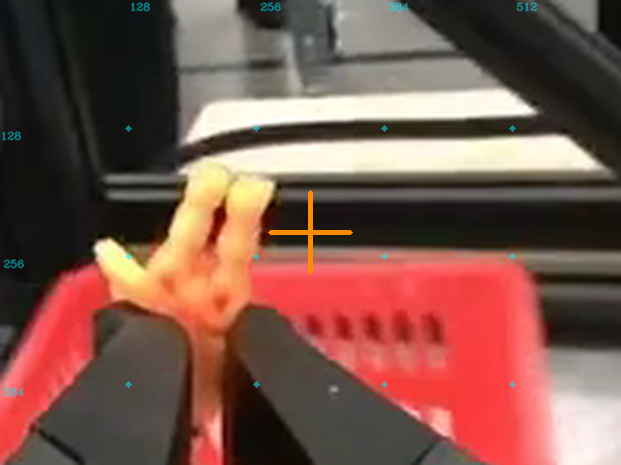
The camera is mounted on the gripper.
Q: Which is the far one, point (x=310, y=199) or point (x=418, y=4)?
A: Point (x=310, y=199) sits farther back.
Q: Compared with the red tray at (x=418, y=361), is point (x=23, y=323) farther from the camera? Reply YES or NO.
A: YES.
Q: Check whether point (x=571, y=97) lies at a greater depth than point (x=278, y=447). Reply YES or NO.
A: YES.
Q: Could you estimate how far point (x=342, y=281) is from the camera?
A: Roughly 24.3 cm.
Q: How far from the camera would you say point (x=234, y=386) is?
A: Around 9.6 cm.
